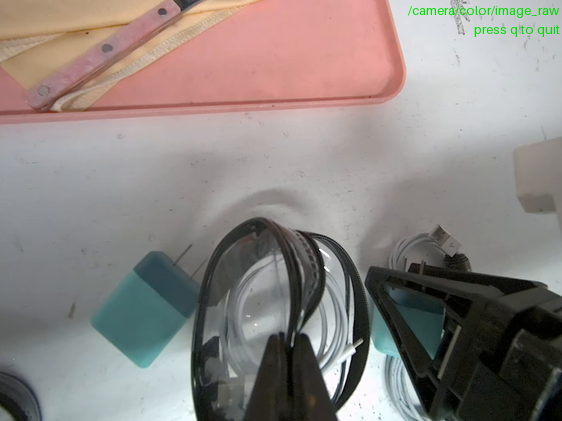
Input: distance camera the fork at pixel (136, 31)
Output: Roughly 18.3 centimeters
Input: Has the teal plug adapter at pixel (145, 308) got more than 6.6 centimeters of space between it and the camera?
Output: Yes
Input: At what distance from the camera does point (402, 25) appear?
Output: Roughly 26.3 centimeters
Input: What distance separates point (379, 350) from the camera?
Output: Roughly 19.2 centimeters
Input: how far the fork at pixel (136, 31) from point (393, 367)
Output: Roughly 28.9 centimeters
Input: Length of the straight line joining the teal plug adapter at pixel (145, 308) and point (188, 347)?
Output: Roughly 4.3 centimeters
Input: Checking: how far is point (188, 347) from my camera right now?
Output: Roughly 17.6 centimeters
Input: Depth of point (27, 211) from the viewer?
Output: Roughly 16.7 centimeters
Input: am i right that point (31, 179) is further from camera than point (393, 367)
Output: No
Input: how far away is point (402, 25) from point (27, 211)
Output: Roughly 34.4 centimeters
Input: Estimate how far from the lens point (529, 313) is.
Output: Roughly 12.1 centimeters
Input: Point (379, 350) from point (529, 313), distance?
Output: Roughly 9.6 centimeters
